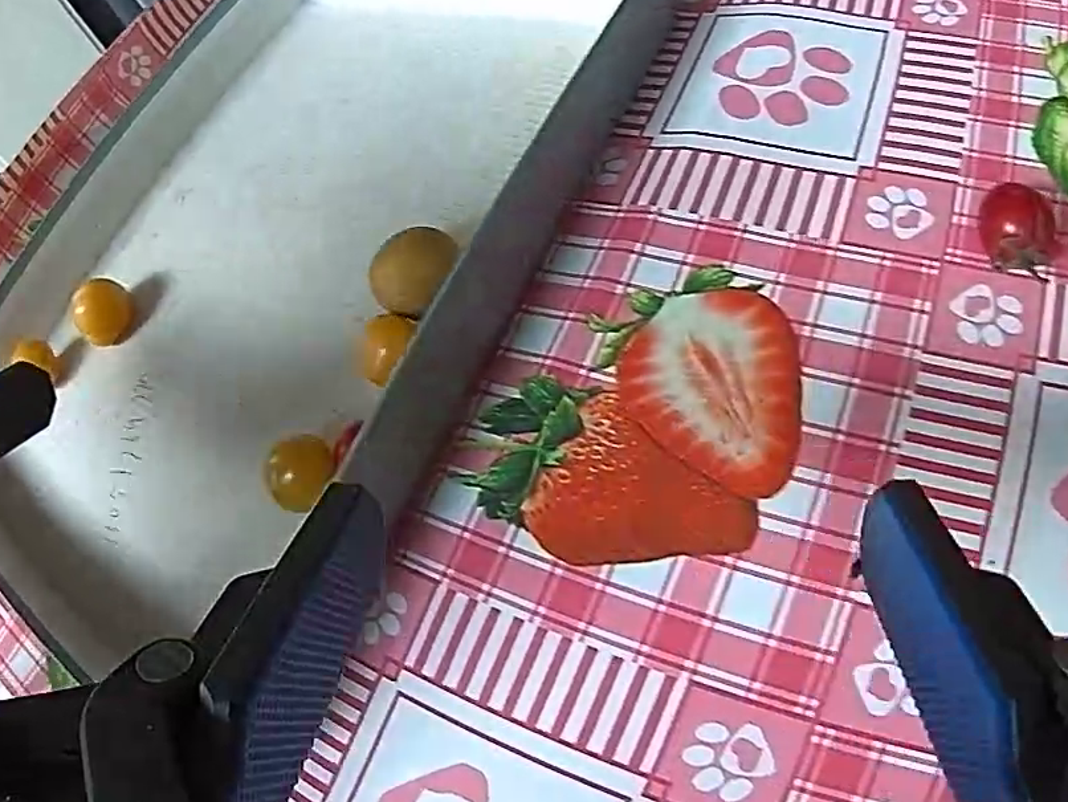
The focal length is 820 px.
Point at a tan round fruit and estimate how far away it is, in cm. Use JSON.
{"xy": [408, 269], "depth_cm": 22.1}
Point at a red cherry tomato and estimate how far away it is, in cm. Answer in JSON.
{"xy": [1019, 233], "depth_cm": 18.6}
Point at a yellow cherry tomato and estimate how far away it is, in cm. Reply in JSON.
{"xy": [297, 467], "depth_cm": 20.1}
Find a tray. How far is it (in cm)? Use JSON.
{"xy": [363, 89], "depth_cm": 31.0}
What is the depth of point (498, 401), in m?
0.219
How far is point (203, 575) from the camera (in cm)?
20.5
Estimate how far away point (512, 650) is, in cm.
17.9
